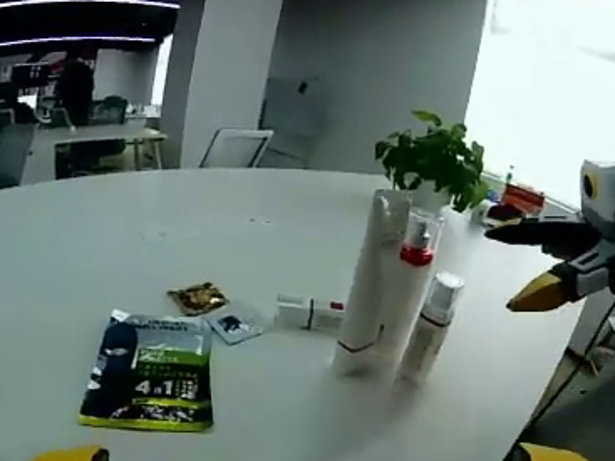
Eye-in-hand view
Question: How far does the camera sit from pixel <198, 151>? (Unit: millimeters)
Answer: Approx. 2920mm.

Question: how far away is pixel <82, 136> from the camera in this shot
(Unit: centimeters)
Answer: Approx. 211.7cm.

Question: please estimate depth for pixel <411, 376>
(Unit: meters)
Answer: Approx. 0.330m.

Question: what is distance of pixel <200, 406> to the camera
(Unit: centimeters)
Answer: Approx. 26.3cm.

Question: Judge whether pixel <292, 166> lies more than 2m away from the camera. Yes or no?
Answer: Yes.

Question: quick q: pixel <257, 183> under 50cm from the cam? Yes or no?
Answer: No.

